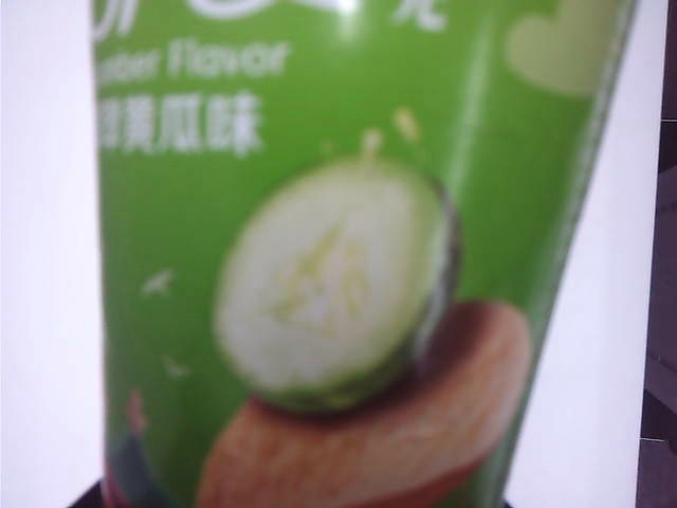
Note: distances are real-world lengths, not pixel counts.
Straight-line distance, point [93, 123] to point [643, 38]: 34.7 cm.
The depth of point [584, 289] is 28.5 cm.
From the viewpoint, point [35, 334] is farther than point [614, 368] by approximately 4.4 cm.
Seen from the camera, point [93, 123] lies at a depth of 32.2 cm.
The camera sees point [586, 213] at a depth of 28.4 cm.
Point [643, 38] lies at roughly 28.0 cm from the camera.
